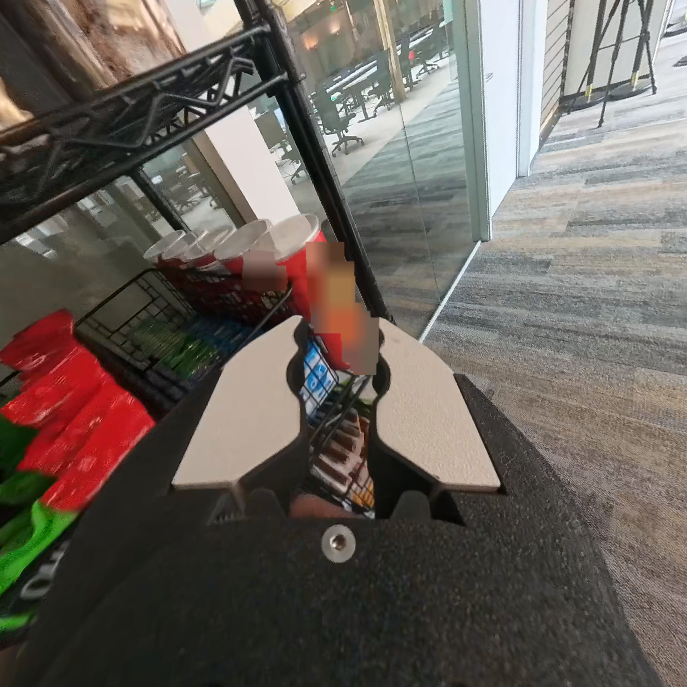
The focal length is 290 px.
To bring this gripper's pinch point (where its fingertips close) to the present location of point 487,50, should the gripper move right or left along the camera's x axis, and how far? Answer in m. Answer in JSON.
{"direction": "right", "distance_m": 0.831}

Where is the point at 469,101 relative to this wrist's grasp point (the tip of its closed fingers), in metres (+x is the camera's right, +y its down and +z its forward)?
(0.695, -1.318, 1.436)

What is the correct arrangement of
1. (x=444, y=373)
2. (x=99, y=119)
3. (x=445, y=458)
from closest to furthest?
(x=445, y=458), (x=444, y=373), (x=99, y=119)

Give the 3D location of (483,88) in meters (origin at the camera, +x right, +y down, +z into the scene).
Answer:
(0.747, -1.361, 1.541)

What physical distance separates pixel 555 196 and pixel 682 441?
1.91 meters

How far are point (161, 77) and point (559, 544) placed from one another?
0.857ft

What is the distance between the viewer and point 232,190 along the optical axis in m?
0.69

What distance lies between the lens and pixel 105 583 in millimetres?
47

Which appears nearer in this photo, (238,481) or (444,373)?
(238,481)

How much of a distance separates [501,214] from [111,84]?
267.8cm

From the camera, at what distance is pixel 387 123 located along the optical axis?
1.12 m

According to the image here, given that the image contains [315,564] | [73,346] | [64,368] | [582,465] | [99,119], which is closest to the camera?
[315,564]

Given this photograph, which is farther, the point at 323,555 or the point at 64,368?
the point at 64,368

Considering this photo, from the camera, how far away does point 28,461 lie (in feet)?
0.64

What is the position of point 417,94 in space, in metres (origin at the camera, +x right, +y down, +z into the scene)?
(0.317, -1.062, 1.230)

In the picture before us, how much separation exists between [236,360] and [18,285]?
1.983 feet

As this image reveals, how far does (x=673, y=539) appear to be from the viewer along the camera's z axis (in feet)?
2.79

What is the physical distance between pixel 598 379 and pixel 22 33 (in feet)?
5.50

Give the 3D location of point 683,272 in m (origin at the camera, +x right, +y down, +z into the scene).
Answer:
(1.645, -0.345, 1.394)

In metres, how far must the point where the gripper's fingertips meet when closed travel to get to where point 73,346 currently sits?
0.32

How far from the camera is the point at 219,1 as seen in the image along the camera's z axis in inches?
21.64

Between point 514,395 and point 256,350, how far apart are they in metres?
1.47

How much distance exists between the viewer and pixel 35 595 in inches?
7.08

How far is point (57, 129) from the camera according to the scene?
0.14m

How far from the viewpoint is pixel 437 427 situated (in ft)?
0.25

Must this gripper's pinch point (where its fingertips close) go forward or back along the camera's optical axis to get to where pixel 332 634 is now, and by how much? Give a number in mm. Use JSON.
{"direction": "back", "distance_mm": 103}

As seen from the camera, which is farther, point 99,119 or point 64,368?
point 64,368
